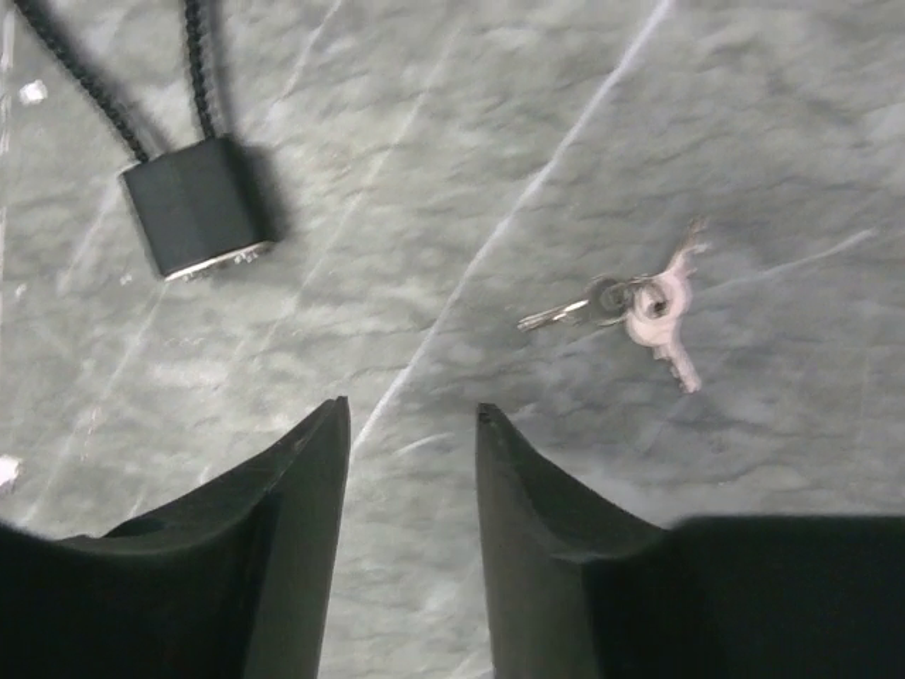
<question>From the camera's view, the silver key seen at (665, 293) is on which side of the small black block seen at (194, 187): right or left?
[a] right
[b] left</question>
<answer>a</answer>
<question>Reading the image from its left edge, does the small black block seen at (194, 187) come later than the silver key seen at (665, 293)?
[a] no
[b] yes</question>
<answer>a</answer>
